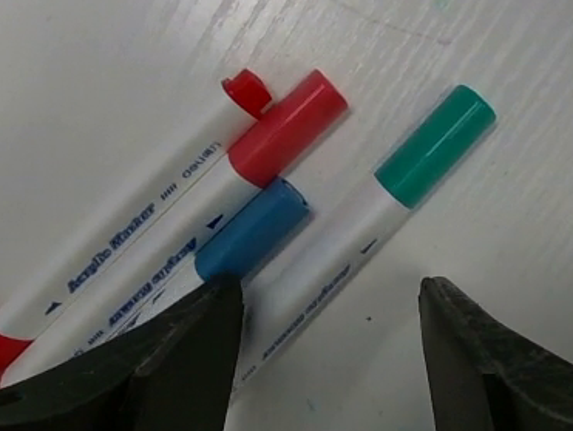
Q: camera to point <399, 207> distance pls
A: ~14.6cm
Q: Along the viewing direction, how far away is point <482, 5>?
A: ~13.8cm
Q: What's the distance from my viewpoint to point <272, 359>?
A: ~15.8cm
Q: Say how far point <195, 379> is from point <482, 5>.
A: ~10.4cm
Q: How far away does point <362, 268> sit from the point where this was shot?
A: ~15.1cm
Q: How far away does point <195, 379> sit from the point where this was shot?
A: ~10.8cm
